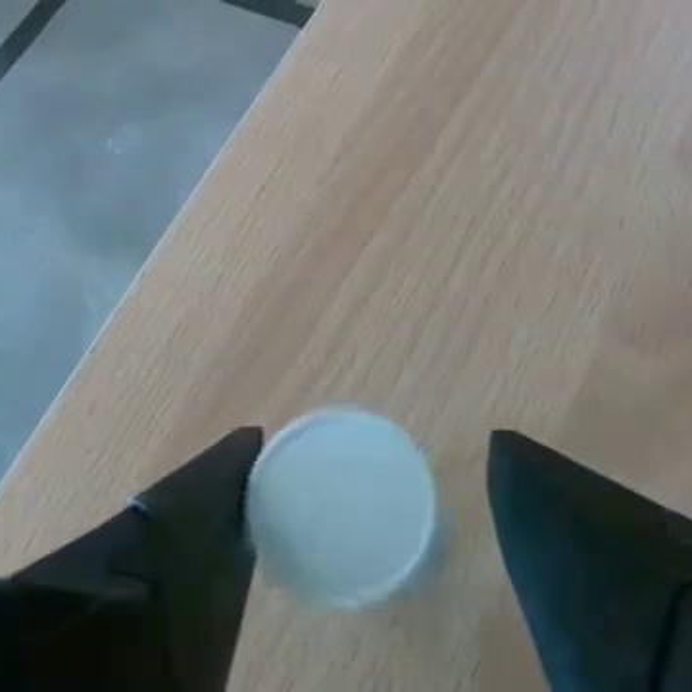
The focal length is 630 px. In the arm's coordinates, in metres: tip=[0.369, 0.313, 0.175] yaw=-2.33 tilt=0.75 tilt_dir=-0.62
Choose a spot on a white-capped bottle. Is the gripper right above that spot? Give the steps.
White-capped bottle: at (341, 504)
Where the gripper would land: (389, 460)
Offset right in the image ~ -0.005 m
Offset up in the image ~ -0.012 m
Image right, in the arm's axes = (cos(yaw), sin(yaw)) = (cos(-2.33), sin(-2.33)) = (-0.688, -0.725)
Image up, in the arm's axes = (-sin(yaw), cos(yaw)) = (0.725, -0.688)
Move = offset right * image right + offset up * image up = -0.005 * (-0.688, -0.725) + (-0.012) * (0.725, -0.688) = (-0.005, 0.012) m
Target = tip + move = (0.369, 0.313) + (-0.005, 0.012) = (0.364, 0.325) m
Distance to move = sqrt((-0.005)**2 + 0.012**2) = 0.013 m
Lined up (within 0.02 m)? 0.013 < 0.02, so yes
